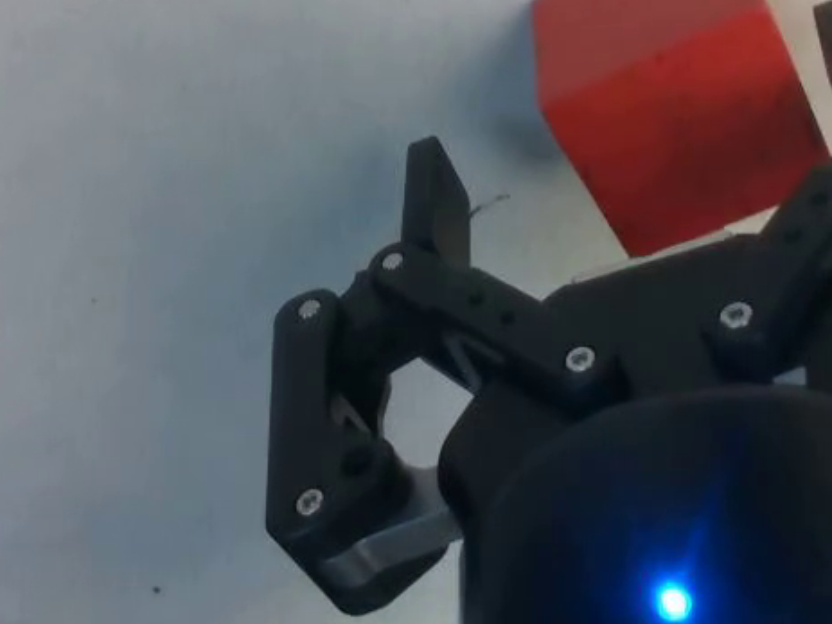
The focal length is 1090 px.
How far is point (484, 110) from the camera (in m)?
0.286
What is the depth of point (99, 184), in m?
0.301
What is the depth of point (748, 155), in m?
0.232
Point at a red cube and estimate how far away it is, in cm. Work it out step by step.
Pixel: (671, 101)
Edge pixels: (556, 138), (783, 41)
Apparent size = sqrt((783 - 556)**2 + (138 - 41)**2) = 247 px
Actual size ~ 5.0 cm
Distance = focal length * actual size / apparent size = 1090 * 5.0 / 247 = 22.1 cm
